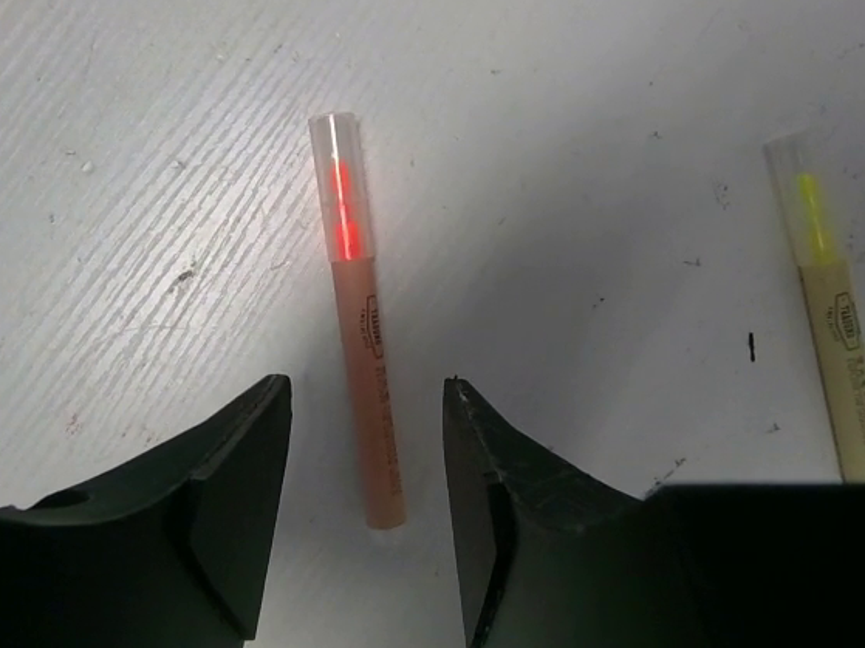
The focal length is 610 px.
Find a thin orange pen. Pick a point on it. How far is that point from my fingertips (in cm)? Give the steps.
Where the fingertips would meet: pixel (364, 391), depth ≈ 14.9 cm
Thin orange pen: pixel (341, 177), depth ≈ 16.3 cm
Forward = object depth - fingertip depth = 16.3 - 14.9 = 1.4 cm
Right of the fingertips ≈ -0.7 cm
Down from the fingertips ≈ -5.6 cm
Straight-line distance = √(forward² + right² + down²) = √(1.4² + (-0.7)² + (-5.6)²) = 5.8 cm
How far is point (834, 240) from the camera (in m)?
0.182
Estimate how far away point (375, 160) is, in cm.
16.8
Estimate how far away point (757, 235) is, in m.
0.180
